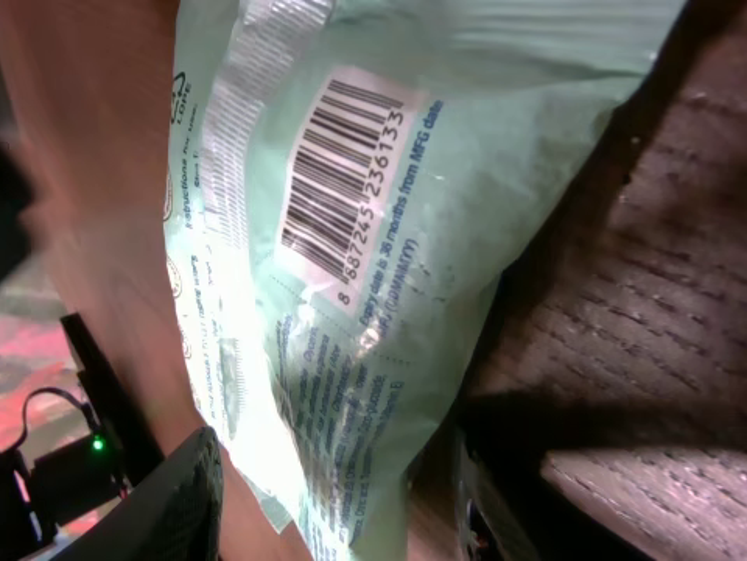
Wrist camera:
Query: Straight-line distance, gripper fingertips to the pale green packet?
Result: I estimate 64 millimetres.
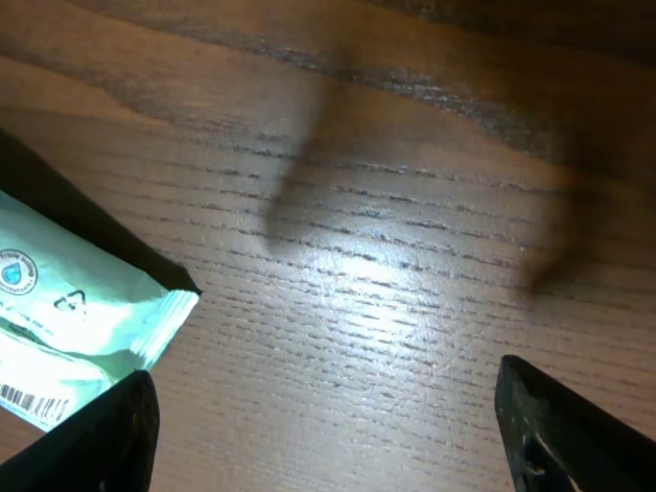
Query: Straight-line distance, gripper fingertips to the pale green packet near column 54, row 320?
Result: I estimate 76 millimetres.
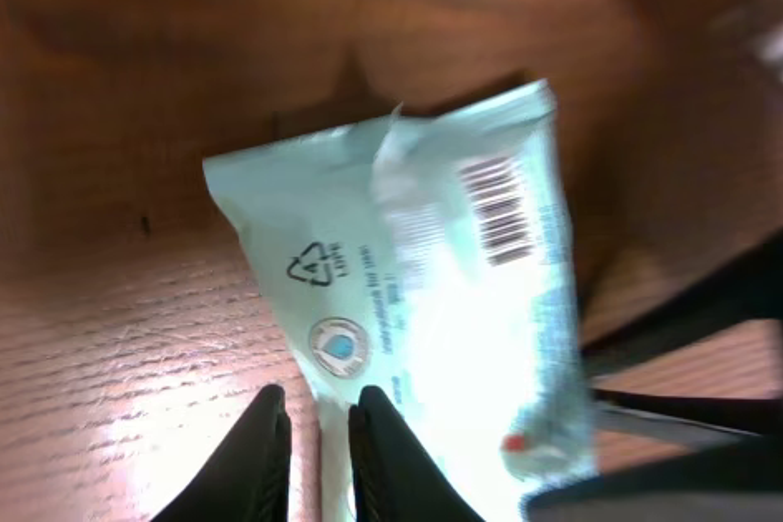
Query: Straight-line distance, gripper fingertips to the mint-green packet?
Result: I estimate 50 millimetres.
